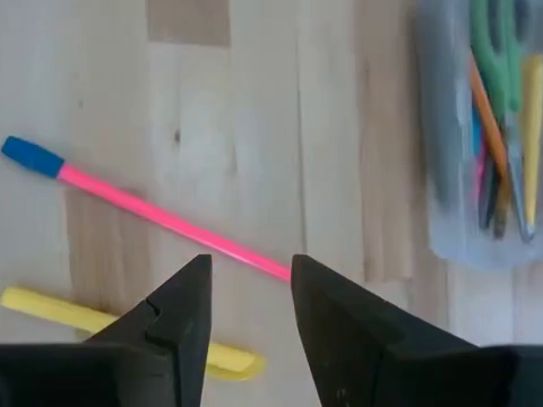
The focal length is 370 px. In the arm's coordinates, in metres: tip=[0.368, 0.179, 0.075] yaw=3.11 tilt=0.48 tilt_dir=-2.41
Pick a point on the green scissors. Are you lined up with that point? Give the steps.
Green scissors: at (490, 32)
Where the gripper would land: (178, 234)
Error right in the picture ≈ 0.211 m
Error up in the picture ≈ 0.132 m
Picture right, in the arm's axes = (cos(yaw), sin(yaw)) = (cos(3.11), sin(3.11)) = (-1.000, 0.032)
Picture up, in the arm's axes = (-sin(yaw), cos(yaw)) = (-0.032, -1.000)
Move = error right × picture right + error up × picture up = 0.211 × (-1.000, 0.032) + 0.132 × (-0.032, -1.000) = (-0.215, -0.125) m
Goal = tip + move = (0.368, 0.179) + (-0.215, -0.125) = (0.153, 0.054) m
Distance to move = √((-0.215)² + (-0.125)²) = 0.249 m
Lined up (within 0.02 m)? 0.249 ≥ 0.02, so no
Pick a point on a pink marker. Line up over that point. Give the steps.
Pink marker: at (27, 153)
Where the gripper would land: (178, 234)
Error right in the picture ≈ -0.070 m
Error up in the picture ≈ 0.039 m
Picture right, in the arm's axes = (cos(yaw), sin(yaw)) = (cos(3.11), sin(3.11)) = (-1.000, 0.032)
Picture up, in the arm's axes = (-sin(yaw), cos(yaw)) = (-0.032, -1.000)
Move = error right × picture right + error up × picture up = -0.070 × (-1.000, 0.032) + 0.039 × (-0.032, -1.000) = (0.069, -0.041) m
Goal = tip + move = (0.368, 0.179) + (0.069, -0.041) = (0.437, 0.138) m
Distance to move = √(0.069² + (-0.041)²) = 0.080 m
Lined up to begin with (within 0.02 m)? 0.080 ≥ 0.02, so no
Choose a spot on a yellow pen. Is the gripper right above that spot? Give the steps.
Yellow pen: at (233, 363)
Where the gripper would land: (178, 234)
Error right in the picture ≈ 0.029 m
Error up in the picture ≈ -0.072 m
Picture right, in the arm's axes = (cos(yaw), sin(yaw)) = (cos(3.11), sin(3.11)) = (-1.000, 0.032)
Picture up, in the arm's axes = (-sin(yaw), cos(yaw)) = (-0.032, -1.000)
Move = error right × picture right + error up × picture up = 0.029 × (-1.000, 0.032) + (-0.072) × (-0.032, -1.000) = (-0.027, 0.073) m
Goal = tip + move = (0.368, 0.179) + (-0.027, 0.073) = (0.341, 0.252) m
Distance to move = √((-0.027)² + 0.073²) = 0.078 m
Lined up (within 0.02 m)? 0.078 ≥ 0.02, so no
